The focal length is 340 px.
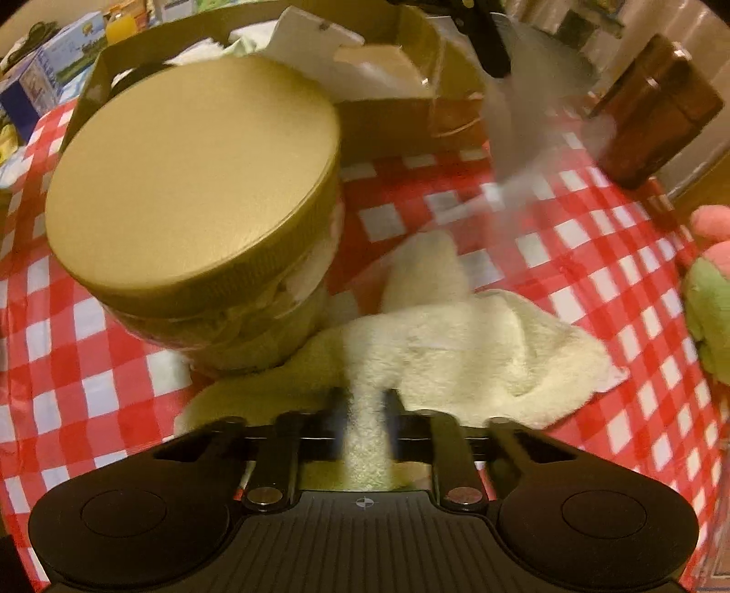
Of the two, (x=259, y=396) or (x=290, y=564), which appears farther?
(x=259, y=396)

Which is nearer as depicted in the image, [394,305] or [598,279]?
[394,305]

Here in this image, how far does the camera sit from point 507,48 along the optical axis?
0.116m

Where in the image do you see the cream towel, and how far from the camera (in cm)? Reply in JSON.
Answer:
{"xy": [479, 351], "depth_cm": 17.7}

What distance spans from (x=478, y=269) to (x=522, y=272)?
0.037 meters

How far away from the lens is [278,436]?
0.080m

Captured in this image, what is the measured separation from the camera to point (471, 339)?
0.176 metres

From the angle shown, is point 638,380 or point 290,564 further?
point 638,380

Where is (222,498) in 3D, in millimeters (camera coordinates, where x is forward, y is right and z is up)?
(54, -27, -34)

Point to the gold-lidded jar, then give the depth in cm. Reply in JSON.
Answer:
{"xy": [192, 183], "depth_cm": 6.7}

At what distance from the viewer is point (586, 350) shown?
190mm

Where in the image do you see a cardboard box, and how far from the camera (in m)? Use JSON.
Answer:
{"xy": [393, 114], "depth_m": 0.203}

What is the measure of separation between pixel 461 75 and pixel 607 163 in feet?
0.664

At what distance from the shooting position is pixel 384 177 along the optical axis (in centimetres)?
24.3

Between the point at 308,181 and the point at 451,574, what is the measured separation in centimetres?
8.0

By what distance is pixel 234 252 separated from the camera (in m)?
0.065

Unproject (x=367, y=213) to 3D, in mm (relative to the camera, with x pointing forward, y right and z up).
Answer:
(230, 2, 71)

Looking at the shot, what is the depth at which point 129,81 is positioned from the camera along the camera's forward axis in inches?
7.90

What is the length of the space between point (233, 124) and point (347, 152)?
16.9 cm

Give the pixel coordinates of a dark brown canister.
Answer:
(653, 114)

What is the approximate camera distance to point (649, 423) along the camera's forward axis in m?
0.203
